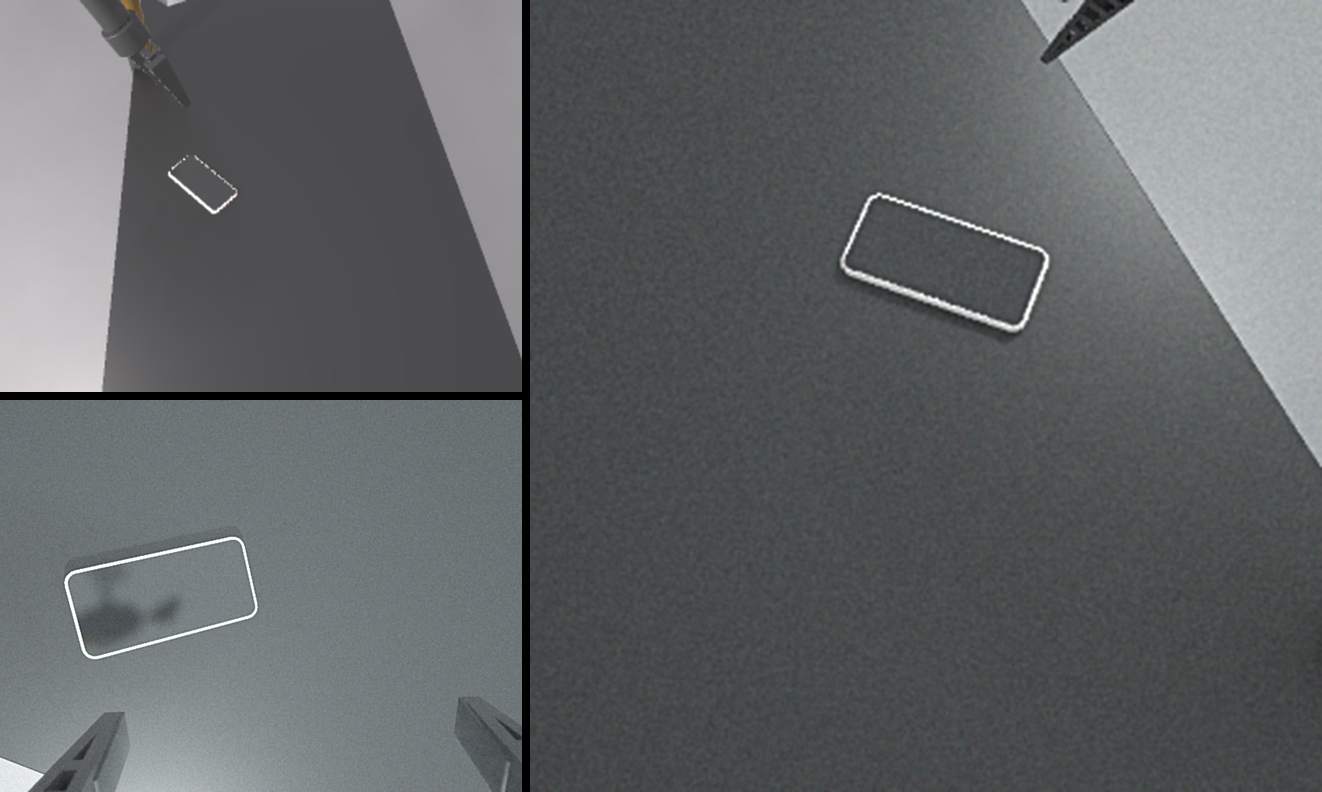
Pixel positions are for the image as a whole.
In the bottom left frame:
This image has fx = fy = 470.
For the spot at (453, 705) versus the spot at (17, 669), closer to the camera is the spot at (17, 669).
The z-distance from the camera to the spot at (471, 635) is 51cm.
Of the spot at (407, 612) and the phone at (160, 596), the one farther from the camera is the spot at (407, 612).
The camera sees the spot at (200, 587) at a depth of 41cm.
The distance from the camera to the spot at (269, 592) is 44cm.
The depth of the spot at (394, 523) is 48cm.
